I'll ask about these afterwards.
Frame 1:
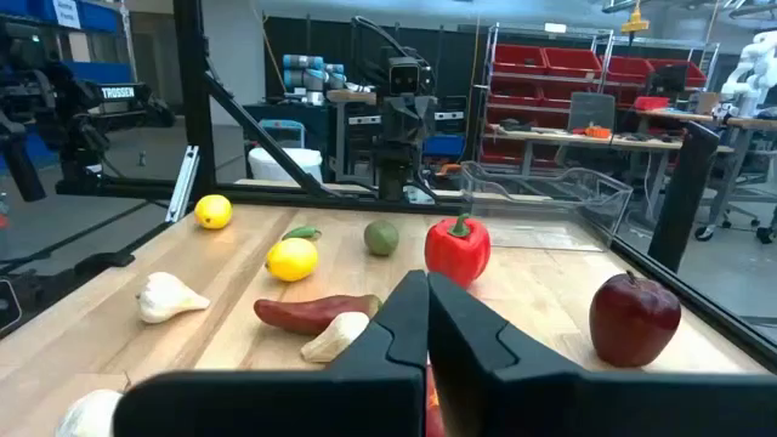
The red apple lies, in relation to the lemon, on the right side of it in the image.
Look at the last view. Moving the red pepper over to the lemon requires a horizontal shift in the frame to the left.
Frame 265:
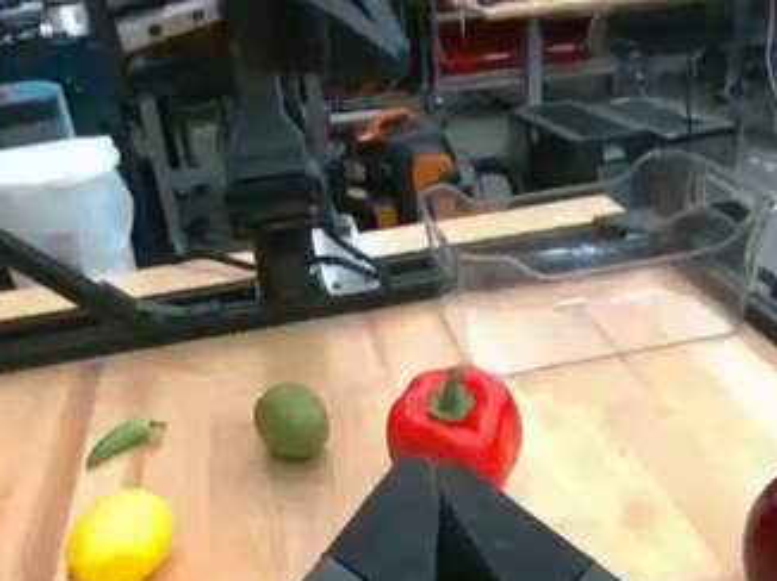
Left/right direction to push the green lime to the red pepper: right.
